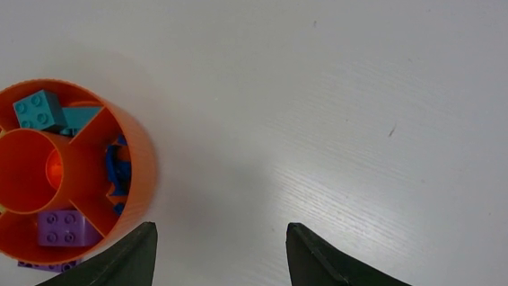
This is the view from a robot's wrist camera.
**If this picture were rotated 90 degrees clockwise, which of the purple lego at [60, 227] or the teal brick at [38, 111] would be further left?**
the purple lego

**Suppose the photo fades out column by column, beginning on the right. Is the purple lego at [60, 227] gone before the middle of the picture?**
no

